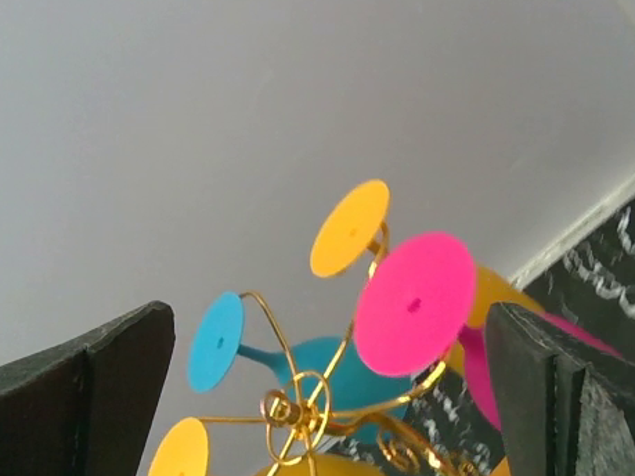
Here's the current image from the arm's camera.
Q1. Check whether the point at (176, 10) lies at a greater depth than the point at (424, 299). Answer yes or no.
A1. Yes.

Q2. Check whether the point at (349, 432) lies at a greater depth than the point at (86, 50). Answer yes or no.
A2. No.

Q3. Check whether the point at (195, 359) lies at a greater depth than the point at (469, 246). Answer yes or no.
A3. No.

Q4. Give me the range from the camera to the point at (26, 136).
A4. 489 mm.

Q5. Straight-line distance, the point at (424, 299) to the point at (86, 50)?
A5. 356 mm.

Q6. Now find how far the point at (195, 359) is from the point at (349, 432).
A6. 135 mm.

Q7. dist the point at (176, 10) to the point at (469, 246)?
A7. 400 mm.

